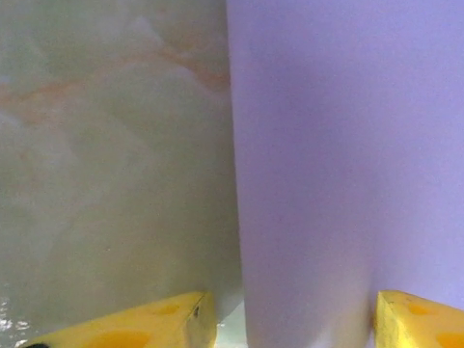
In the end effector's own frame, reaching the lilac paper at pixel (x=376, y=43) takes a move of 2 centimetres to the right, 5 centimetres up and 3 centimetres forward.
